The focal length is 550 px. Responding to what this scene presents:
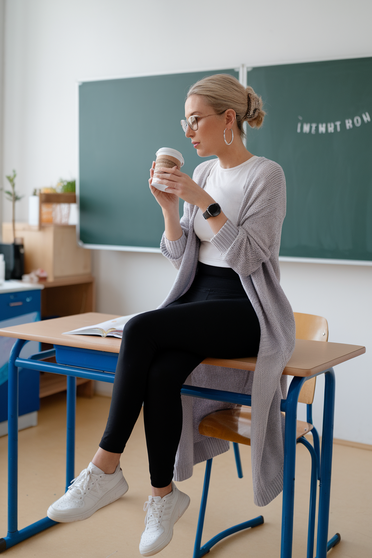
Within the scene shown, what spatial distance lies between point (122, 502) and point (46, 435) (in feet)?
2.73

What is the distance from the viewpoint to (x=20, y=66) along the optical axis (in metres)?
3.69

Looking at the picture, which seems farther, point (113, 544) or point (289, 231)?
point (289, 231)

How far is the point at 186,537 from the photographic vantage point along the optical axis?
2002 millimetres

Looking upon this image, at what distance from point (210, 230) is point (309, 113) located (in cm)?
140

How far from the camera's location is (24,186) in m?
3.76

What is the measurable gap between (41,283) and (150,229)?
714mm

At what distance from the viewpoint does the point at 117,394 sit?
1.41 metres

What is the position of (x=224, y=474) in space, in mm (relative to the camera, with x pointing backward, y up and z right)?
(-2543, -911, 178)

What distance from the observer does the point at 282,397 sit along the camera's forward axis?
166 centimetres

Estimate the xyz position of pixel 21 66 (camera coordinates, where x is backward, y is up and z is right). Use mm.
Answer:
(-3684, 1439, -1109)

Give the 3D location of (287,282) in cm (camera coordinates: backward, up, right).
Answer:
(-304, -2, 57)

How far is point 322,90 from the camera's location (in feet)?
9.02

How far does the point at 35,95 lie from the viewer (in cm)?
367

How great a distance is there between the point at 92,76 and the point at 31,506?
253cm

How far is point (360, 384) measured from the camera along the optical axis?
290 centimetres

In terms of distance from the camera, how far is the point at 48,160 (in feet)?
12.0

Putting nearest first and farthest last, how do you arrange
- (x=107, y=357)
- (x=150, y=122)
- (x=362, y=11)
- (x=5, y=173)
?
(x=107, y=357) → (x=362, y=11) → (x=150, y=122) → (x=5, y=173)

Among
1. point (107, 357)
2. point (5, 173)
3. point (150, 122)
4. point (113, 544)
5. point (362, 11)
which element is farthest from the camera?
point (5, 173)

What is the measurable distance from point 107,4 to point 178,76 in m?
0.75

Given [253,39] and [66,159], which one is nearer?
[253,39]

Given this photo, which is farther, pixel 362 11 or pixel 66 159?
pixel 66 159

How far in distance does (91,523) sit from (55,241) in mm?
1725
